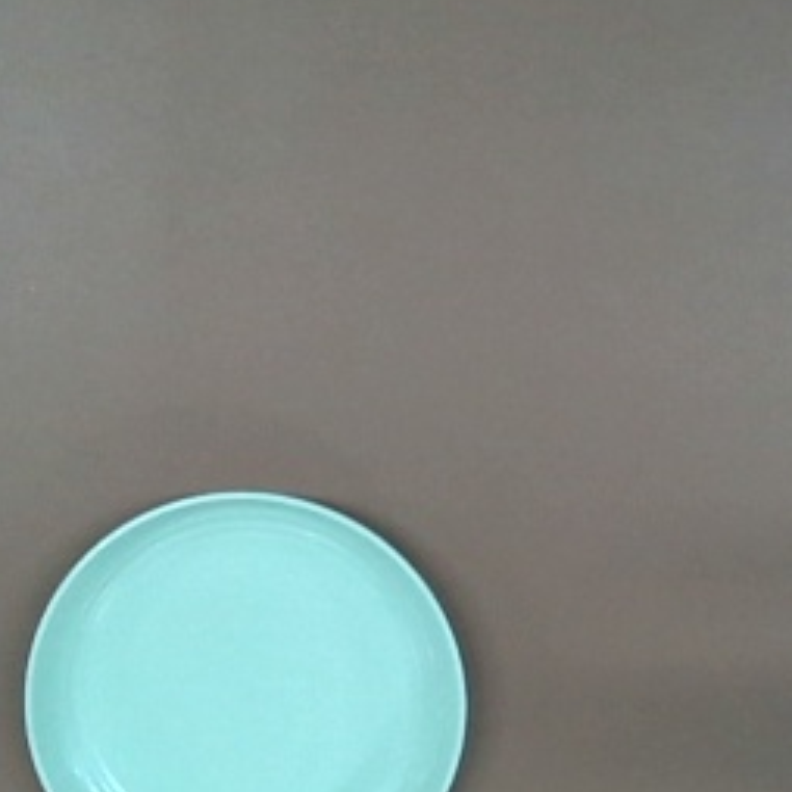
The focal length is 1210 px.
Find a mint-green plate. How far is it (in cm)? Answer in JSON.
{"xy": [247, 681], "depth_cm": 56.2}
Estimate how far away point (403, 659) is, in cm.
55.5
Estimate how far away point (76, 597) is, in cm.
54.3
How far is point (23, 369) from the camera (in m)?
0.55
